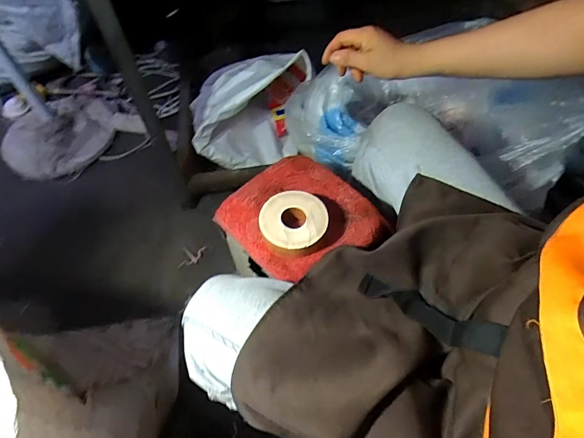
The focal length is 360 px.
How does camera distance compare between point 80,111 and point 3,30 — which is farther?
point 80,111

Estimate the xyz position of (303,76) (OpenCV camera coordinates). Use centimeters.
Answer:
(3.3, -39.1, 98.1)

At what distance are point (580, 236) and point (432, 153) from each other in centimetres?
28.4

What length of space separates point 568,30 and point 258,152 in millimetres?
815

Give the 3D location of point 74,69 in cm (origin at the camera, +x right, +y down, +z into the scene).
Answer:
(-77.5, -53.3, 127.4)

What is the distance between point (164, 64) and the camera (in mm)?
1395

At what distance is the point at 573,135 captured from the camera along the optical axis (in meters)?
0.548

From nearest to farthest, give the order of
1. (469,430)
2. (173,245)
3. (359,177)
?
(469,430) < (359,177) < (173,245)

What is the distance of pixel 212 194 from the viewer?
1057 millimetres

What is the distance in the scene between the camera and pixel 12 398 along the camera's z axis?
1.105 ft

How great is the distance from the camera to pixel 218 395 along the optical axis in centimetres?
44.2

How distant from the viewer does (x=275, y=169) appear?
614 mm

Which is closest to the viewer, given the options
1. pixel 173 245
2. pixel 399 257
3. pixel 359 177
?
pixel 399 257

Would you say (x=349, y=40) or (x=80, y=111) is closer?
(x=349, y=40)

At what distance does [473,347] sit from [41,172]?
130.4 cm

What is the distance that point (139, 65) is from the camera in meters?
1.443

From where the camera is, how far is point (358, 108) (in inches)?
29.01

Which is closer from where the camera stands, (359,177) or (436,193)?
(436,193)

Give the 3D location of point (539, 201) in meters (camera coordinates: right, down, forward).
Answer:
(0.436, -0.030, 0.631)

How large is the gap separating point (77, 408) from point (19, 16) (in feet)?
3.865

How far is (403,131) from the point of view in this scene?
0.528m

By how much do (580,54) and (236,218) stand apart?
46.8 cm

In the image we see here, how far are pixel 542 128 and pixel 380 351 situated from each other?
1.552 feet
